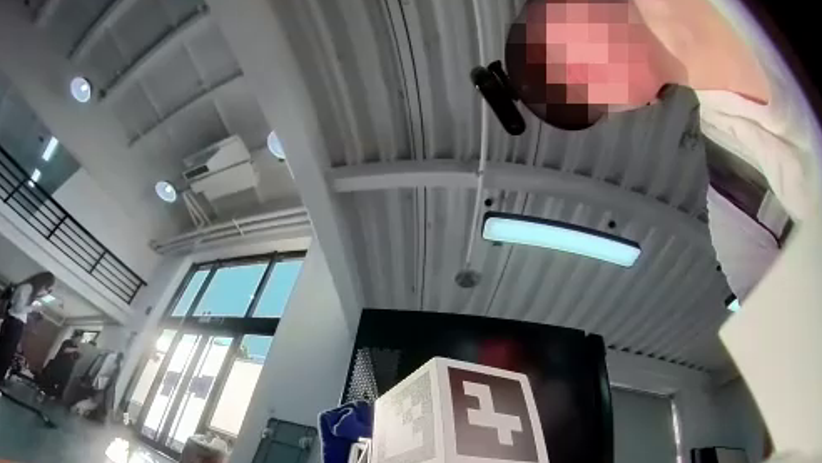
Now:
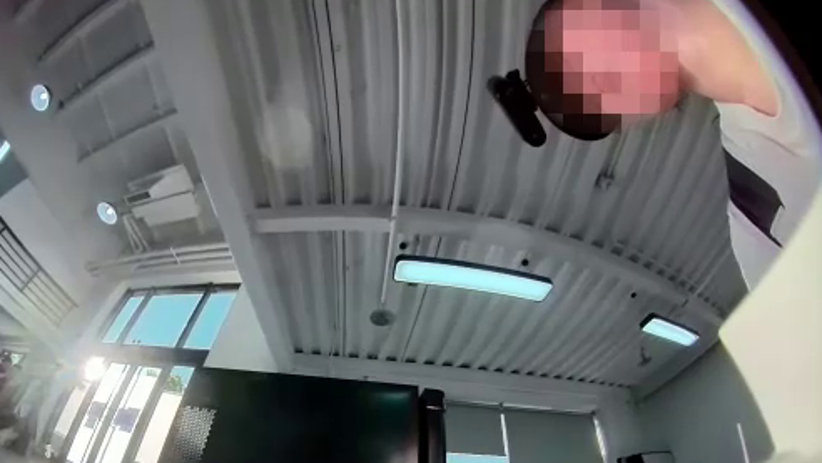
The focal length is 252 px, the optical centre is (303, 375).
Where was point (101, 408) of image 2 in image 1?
[175, 377]
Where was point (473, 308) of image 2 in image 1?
[560, 271]
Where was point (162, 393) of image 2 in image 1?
[235, 361]
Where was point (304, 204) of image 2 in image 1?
[383, 161]
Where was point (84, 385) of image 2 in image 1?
[158, 356]
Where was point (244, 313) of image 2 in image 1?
[315, 279]
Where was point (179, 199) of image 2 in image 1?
[237, 170]
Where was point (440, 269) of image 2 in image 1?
[526, 228]
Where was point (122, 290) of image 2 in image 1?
[188, 264]
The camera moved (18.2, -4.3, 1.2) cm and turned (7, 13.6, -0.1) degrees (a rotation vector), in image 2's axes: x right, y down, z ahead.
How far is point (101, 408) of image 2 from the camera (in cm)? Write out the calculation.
Same point in image 1: (175, 377)
Lens distortion: too large to triangulate
Depth by eye ≈ 401.6 cm
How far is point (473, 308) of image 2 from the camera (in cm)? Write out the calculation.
Same point in image 1: (560, 271)
Lens distortion: too large to triangulate
Depth by eye ≈ 220.3 cm
